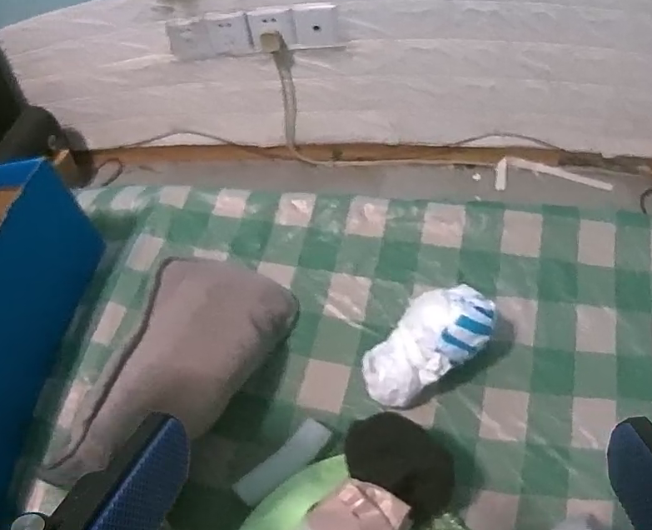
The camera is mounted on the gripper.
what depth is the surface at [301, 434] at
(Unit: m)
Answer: Close to 0.308 meters.
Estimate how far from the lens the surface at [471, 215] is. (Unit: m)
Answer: 0.381 meters or so.
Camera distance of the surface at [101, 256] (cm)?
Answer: Looks like 44.5 centimeters.
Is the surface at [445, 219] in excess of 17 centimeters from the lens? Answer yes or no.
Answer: yes
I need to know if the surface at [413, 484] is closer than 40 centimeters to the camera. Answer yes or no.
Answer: yes
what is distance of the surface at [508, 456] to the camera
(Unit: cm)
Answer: The camera is 28.8 centimeters from the surface at [508, 456].
